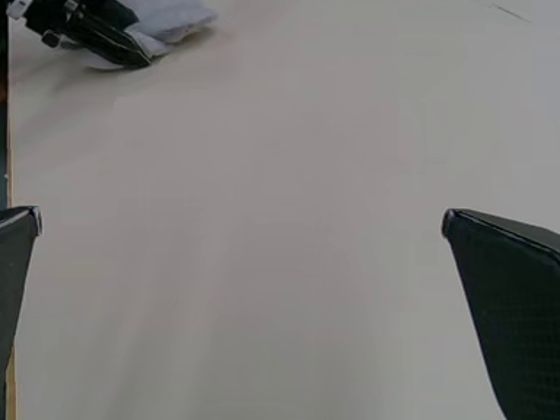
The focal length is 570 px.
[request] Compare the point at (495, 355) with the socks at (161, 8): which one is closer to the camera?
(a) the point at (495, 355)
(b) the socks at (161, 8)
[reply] a
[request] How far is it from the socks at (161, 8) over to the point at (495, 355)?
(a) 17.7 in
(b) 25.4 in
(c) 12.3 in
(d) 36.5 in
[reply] a
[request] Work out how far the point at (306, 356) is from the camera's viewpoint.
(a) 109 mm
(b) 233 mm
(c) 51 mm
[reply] b
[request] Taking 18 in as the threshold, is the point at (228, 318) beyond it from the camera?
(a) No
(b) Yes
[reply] a
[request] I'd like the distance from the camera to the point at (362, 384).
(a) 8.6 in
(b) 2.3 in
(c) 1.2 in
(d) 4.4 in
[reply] a
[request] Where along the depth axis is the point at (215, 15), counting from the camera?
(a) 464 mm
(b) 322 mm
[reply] a
